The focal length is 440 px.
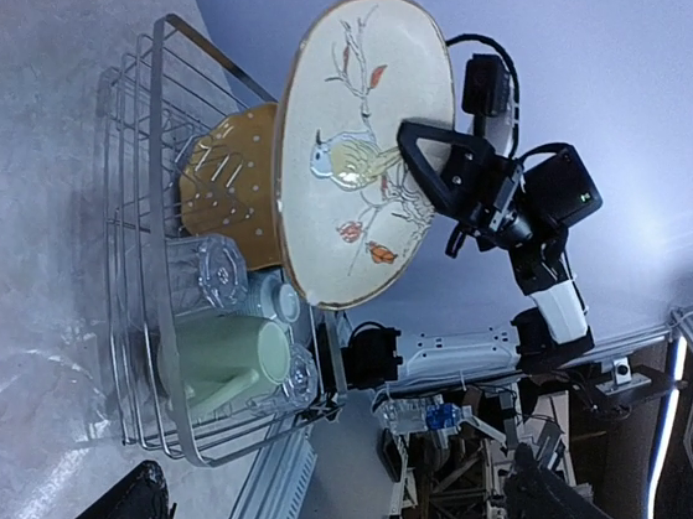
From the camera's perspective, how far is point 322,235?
25.5 cm

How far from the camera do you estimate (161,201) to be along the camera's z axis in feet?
0.962

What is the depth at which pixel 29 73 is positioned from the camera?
297 mm

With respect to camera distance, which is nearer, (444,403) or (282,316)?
(282,316)

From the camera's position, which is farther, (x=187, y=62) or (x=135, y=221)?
(x=187, y=62)

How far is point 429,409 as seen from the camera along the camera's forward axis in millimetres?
1029

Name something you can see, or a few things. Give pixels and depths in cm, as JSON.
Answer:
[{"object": "dish rack", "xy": [155, 131], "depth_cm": 31.1}]

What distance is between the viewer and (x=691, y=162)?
0.635 metres

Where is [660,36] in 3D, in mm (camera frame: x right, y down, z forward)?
(549, -388, 557)

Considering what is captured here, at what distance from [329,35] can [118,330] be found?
1.014ft

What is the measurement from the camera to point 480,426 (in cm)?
101.5

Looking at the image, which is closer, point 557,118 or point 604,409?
point 557,118

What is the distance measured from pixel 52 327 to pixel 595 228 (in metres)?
0.832

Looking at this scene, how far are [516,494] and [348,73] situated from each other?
215mm

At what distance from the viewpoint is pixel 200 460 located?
26.5cm

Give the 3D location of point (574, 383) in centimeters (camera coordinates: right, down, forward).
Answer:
(53.2, 28.4, 89.8)

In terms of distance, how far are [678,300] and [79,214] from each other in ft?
3.435

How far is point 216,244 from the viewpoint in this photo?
0.346 meters
